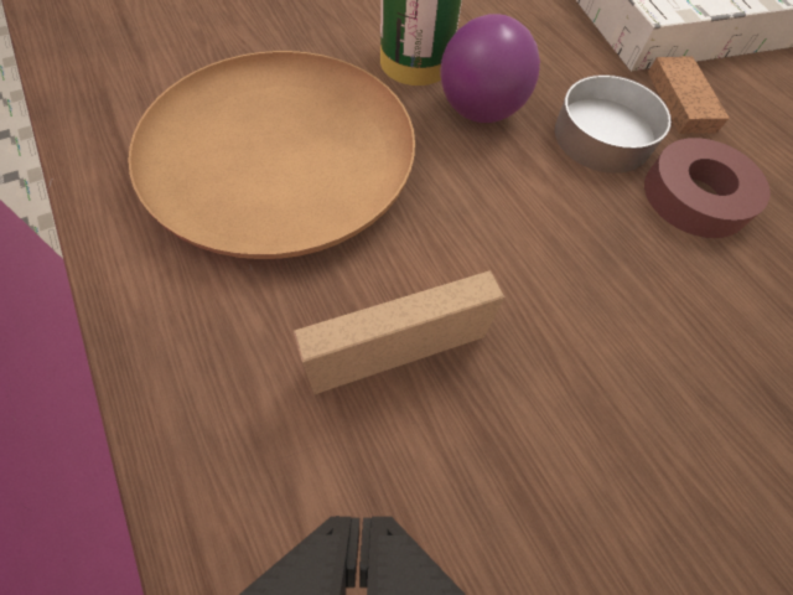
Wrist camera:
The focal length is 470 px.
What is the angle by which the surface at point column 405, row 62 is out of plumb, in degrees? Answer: 1°
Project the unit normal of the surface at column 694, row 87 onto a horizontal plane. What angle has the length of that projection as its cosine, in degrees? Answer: 90°
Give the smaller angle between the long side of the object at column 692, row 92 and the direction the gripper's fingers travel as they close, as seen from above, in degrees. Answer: 85°
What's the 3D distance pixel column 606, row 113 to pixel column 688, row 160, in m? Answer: 0.070 m
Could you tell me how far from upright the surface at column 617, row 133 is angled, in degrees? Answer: 90°
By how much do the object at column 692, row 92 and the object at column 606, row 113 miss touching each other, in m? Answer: 0.024 m
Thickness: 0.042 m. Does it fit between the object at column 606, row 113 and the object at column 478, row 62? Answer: no
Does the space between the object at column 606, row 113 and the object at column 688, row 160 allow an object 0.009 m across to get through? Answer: no
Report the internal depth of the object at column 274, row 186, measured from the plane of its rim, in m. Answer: 0.016 m
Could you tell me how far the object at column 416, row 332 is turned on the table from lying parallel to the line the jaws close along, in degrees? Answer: 21°
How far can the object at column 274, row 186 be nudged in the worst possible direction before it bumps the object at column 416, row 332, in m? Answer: 0.060 m
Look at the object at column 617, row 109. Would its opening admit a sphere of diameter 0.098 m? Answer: no
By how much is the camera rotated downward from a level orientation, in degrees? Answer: 61°
